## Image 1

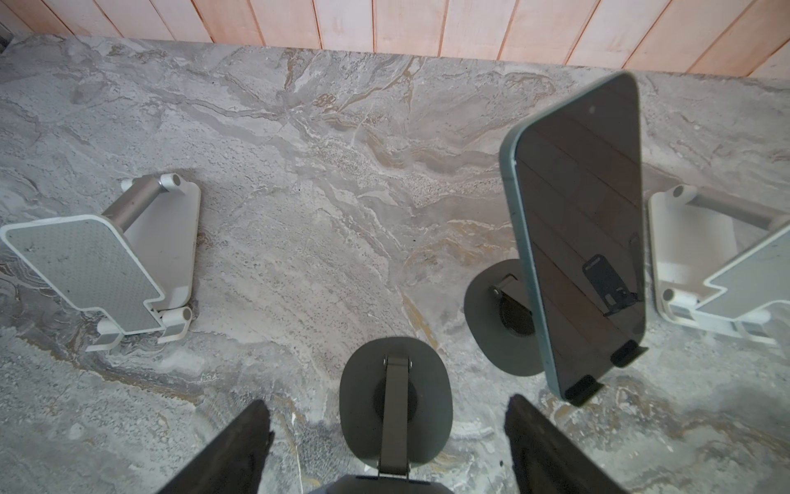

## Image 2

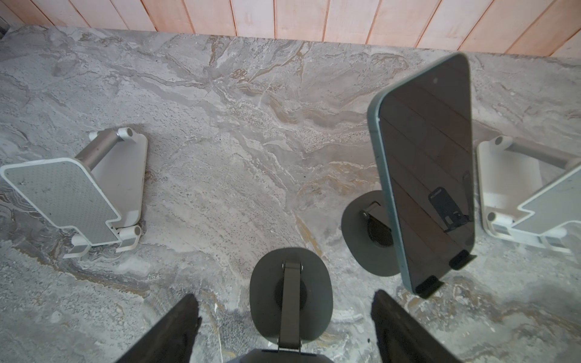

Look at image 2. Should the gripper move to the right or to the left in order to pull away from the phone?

left

